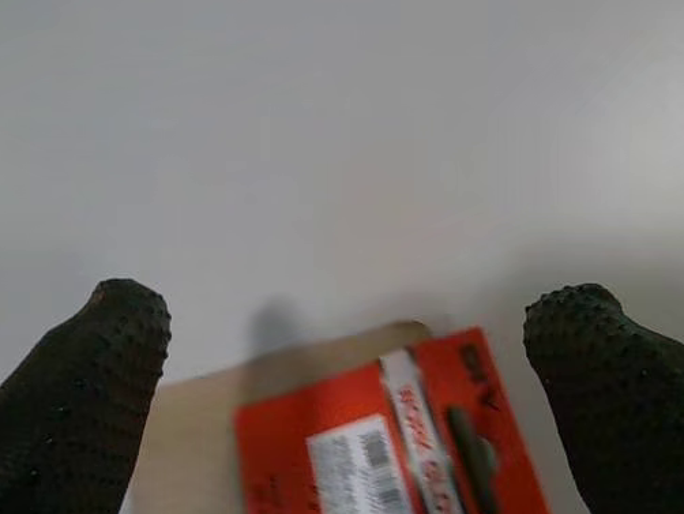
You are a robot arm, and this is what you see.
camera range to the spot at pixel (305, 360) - 14 cm.
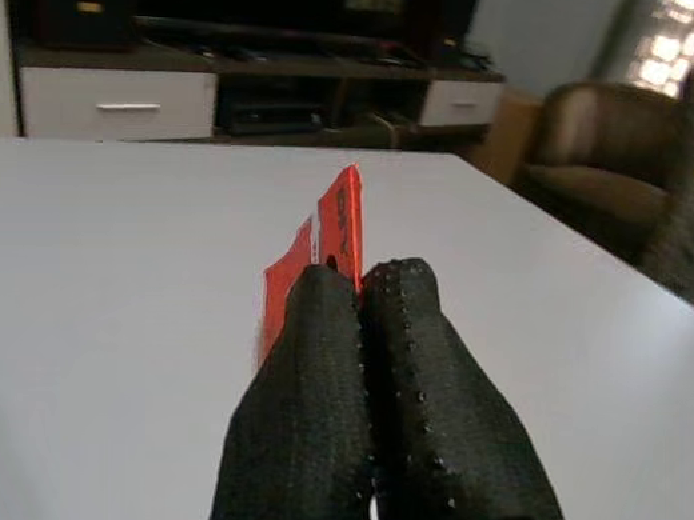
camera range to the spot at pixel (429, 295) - 9 cm.
